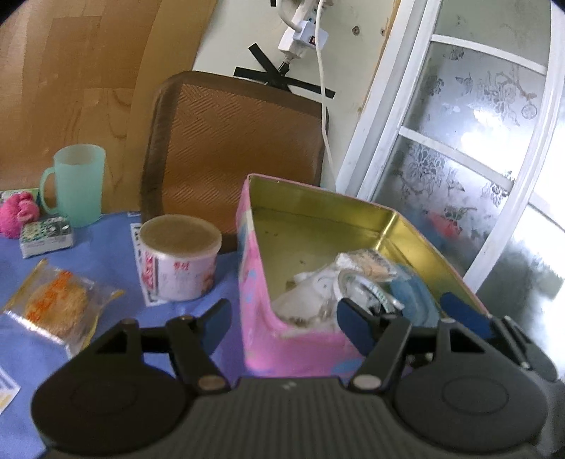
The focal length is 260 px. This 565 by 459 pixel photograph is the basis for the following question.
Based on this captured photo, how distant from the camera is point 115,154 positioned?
34.7 centimetres

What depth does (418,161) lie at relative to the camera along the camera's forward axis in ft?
1.726

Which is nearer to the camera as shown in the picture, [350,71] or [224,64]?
[224,64]

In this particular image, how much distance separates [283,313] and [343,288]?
2.90 inches

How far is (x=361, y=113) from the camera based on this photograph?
0.575 m

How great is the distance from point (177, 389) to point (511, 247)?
1.710 feet

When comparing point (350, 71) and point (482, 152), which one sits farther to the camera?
point (350, 71)

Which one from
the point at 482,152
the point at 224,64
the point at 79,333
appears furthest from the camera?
the point at 482,152

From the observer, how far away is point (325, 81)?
0.483 m

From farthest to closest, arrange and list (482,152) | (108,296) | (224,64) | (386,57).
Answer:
1. (386,57)
2. (482,152)
3. (224,64)
4. (108,296)

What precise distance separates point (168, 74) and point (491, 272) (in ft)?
2.149

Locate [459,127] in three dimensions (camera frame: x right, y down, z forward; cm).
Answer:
(36.2, -24.3, 43.1)

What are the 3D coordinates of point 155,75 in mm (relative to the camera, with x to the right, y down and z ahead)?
(-208, -262, 311)

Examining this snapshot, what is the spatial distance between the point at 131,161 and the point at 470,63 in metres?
0.709

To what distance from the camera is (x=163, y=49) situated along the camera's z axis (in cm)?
29.0

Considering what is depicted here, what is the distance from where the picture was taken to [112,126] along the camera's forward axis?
320 millimetres

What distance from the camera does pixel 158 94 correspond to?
1.069ft

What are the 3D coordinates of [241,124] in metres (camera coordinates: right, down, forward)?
(-0.081, -0.203, 0.415)

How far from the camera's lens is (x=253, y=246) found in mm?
236

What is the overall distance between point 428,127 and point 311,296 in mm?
490

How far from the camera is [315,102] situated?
0.482 m

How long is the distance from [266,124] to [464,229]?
44.0cm

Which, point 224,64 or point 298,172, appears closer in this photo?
point 224,64
